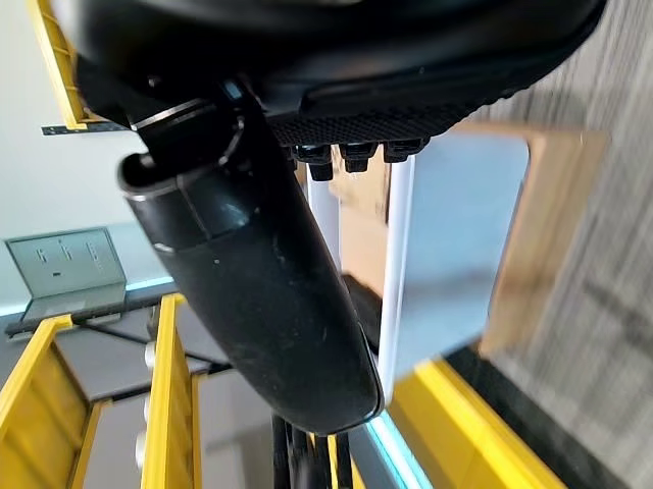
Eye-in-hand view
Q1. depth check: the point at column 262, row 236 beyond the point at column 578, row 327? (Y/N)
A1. N.

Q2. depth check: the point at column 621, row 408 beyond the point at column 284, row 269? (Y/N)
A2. Y.

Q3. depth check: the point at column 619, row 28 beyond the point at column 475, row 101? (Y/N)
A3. Y.

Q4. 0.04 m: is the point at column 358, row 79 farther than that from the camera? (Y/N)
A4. Y.

